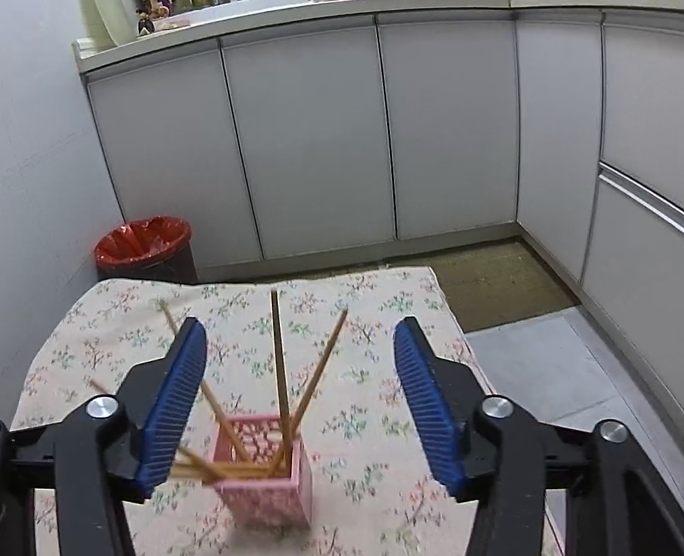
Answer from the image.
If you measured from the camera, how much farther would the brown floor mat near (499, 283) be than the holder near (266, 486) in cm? 84 centimetres
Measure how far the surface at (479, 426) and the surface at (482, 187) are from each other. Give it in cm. 119 centimetres
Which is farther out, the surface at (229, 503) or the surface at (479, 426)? The surface at (229, 503)
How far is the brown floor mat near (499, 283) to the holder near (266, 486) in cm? 98 centimetres
